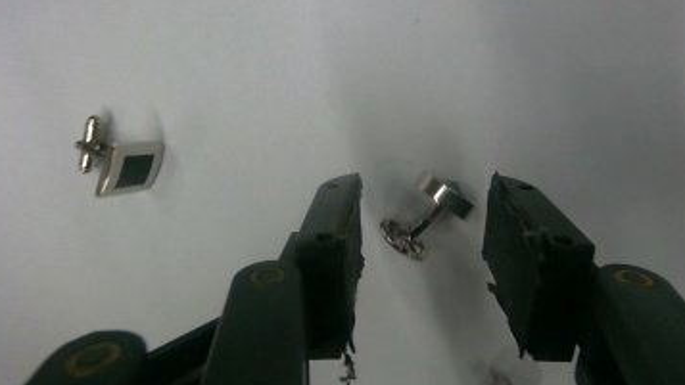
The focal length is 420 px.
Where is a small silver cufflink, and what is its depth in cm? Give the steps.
Position in the image: (133, 159)
Edge pixels: (101, 197), (122, 143)
Span in pixels = sqrt((122 - 101)^2 + (197 - 143)^2) = 58 px
Physical span ≈ 1.5 cm
Depth = focal length * physical span / span in pixels = 420 * 1.5 / 58 = 10.9 cm
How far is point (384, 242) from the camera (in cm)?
12.6
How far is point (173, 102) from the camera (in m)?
0.118
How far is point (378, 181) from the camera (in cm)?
12.2
